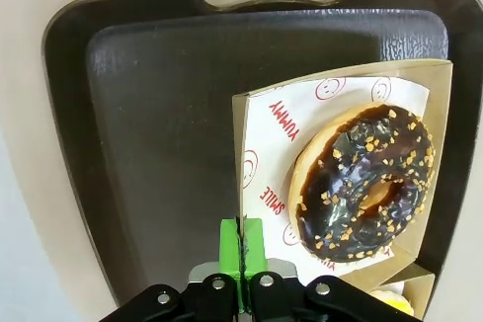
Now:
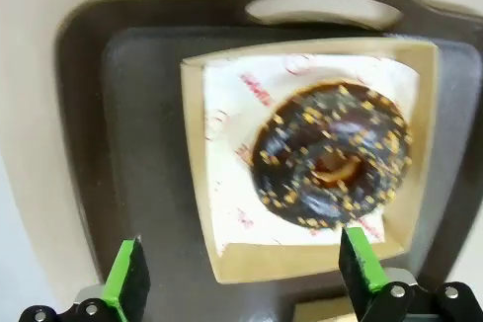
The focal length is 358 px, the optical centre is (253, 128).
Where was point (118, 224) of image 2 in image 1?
[111, 210]
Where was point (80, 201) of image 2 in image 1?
[73, 185]
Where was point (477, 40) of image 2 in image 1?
[437, 7]
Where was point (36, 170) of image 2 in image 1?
[36, 164]
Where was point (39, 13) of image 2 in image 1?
[31, 23]
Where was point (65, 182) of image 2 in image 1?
[63, 173]
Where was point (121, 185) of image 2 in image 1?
[112, 172]
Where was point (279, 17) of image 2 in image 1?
[235, 4]
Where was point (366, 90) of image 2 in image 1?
moved
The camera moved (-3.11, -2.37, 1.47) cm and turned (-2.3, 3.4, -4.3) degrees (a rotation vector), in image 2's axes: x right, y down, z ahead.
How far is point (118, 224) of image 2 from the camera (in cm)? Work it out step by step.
Same point in image 1: (111, 210)
Lens distortion: too large to triangulate
Depth ≈ 23.1 cm
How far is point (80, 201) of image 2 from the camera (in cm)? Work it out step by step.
Same point in image 1: (73, 185)
Lens distortion: too large to triangulate
Depth ≈ 19.5 cm
